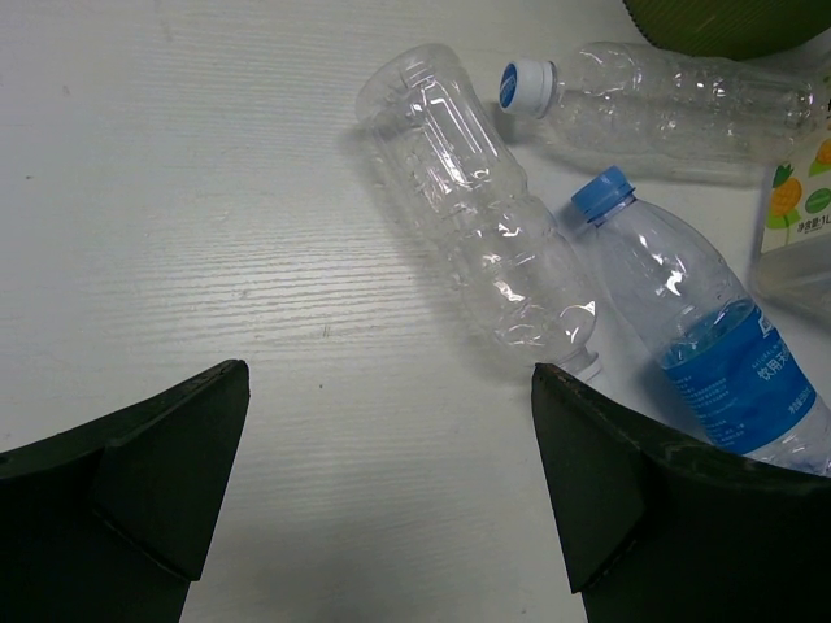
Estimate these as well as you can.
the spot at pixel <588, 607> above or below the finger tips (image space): Below
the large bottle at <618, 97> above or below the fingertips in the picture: Above
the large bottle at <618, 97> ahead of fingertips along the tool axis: 22.0 centimetres
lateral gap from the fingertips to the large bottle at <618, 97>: Right by 13.4 centimetres
